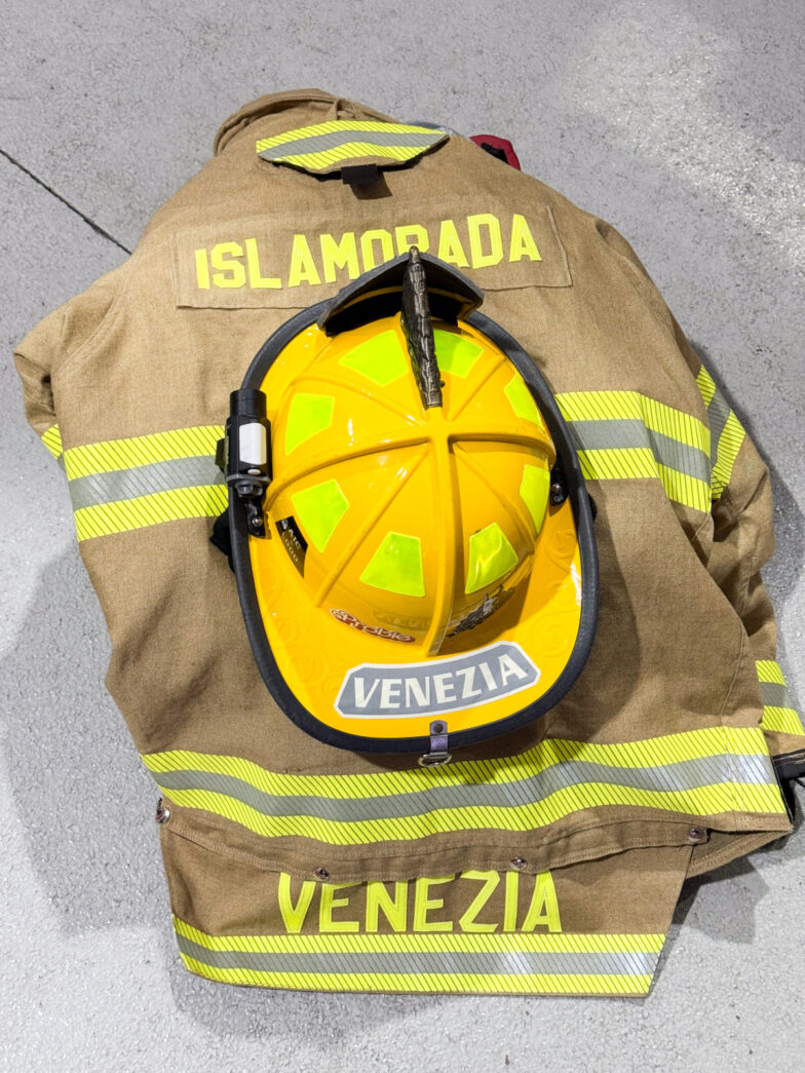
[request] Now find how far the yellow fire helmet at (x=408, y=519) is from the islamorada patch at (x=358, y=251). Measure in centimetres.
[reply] 31.6 centimeters
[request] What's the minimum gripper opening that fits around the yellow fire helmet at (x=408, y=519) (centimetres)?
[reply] 26.6 centimeters
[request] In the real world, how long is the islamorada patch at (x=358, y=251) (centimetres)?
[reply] 33.0 centimeters
